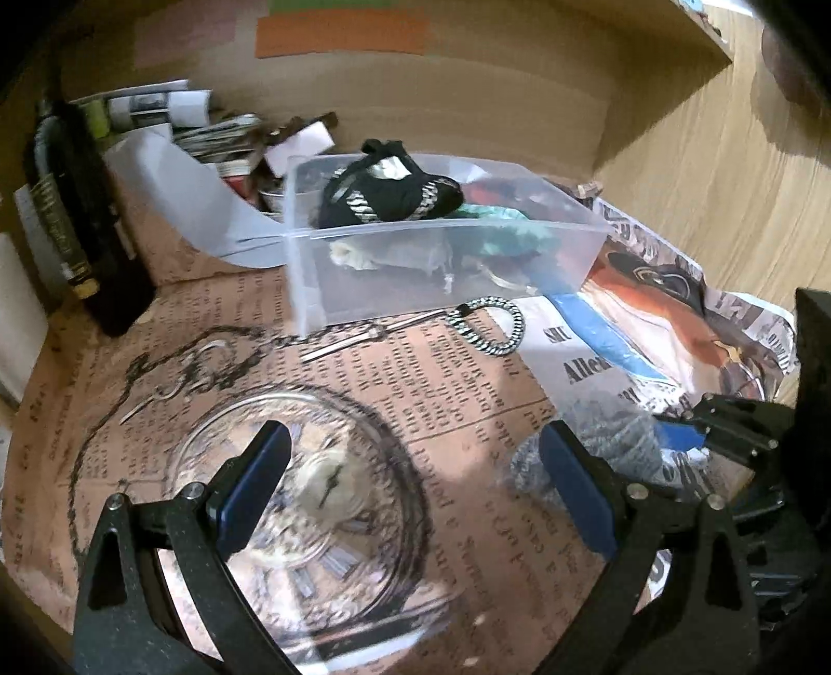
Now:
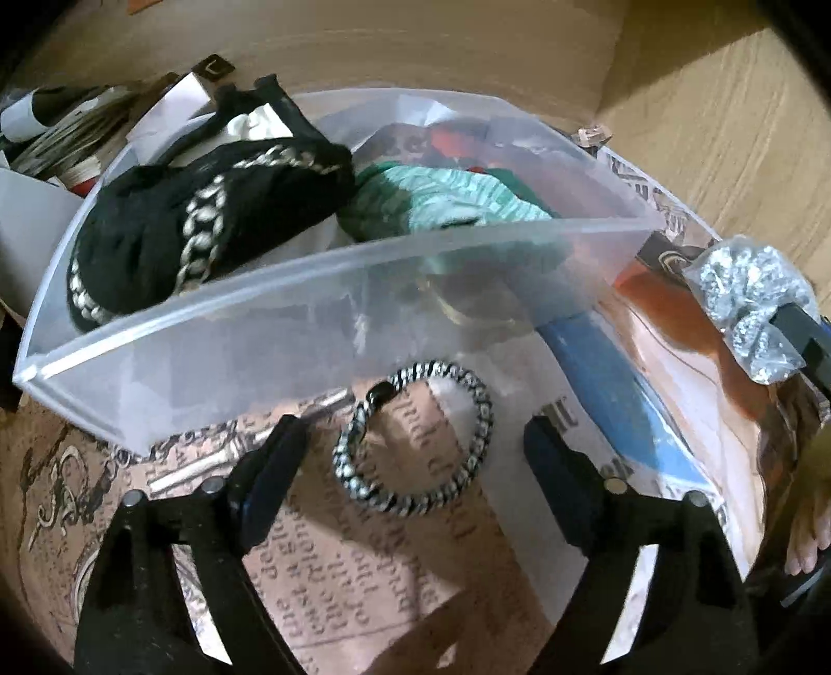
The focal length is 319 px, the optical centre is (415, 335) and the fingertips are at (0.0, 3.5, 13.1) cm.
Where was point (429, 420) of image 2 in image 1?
[488, 324]
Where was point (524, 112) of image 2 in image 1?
[535, 174]
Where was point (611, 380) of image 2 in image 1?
[591, 323]
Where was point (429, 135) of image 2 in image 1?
[469, 190]
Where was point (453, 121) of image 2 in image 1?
[487, 180]
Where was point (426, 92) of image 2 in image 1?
[471, 159]
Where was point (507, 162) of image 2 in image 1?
[524, 208]
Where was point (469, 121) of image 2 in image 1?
[498, 180]
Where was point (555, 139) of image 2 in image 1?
[557, 194]
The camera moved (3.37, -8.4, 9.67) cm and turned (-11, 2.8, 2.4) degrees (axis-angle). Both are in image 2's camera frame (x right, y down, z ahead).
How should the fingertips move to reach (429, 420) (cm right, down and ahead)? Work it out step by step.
Same point in image 1: (488, 324)
Lens distortion: small
Corrected for the turn = (488, 324) rotated by (11, -2.8, -2.4) degrees = (472, 259)
Shift in y = 259 - 420 = -161 px
Pixels from centre = 259 - 335 = -76 px
Depth = (focal length * move down - pixels from centre * move ahead) / shift = (319 * (-8.4) - (-76) * 9.67) / (-161) = (-2679.6 - (-734.92)) / (-161) = -1944.68 / (-161) = 12.1 cm
Right of the camera = (x - centre x) * depth / focal length = (429 - 415) * 12.1 / 319 = 0.5 cm
Down from the camera = (y - centre y) * depth / focal length = (420 - 335) * 12.1 / 319 = 3.2 cm
From the fingertips = (right, down, depth) - fingertips = (0.5, 3.2, 12.1) - (0.0, 3.5, 13.1) = (0.5, -0.3, -1.0) cm
Would closing now pinch that exact spot? yes
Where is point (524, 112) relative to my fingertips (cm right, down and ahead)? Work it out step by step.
Same point in image 1: (535, 174)
Lens distortion: too large to triangulate
Depth by eye ≈ 16.6 cm
Right of the camera ≈ 7.3 cm
Down from the camera ≈ -15.0 cm
From the fingertips = (right, down, depth) - fingertips = (7.3, -15.0, 16.6) - (0.0, 3.5, 13.1) = (7.3, -18.5, 3.5) cm
Would closing now pinch that exact spot? no
